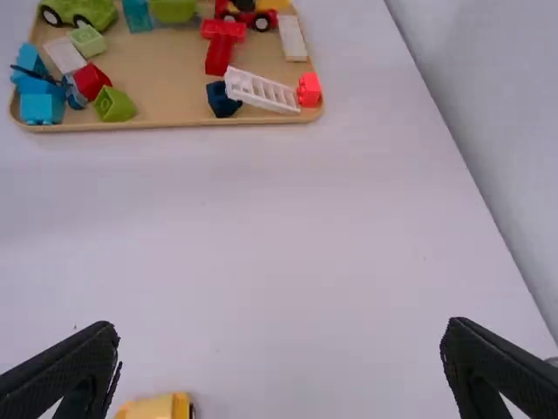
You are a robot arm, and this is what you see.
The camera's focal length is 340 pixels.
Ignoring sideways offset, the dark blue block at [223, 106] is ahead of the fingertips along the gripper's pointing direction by 36.1 cm.
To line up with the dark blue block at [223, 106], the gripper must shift left.
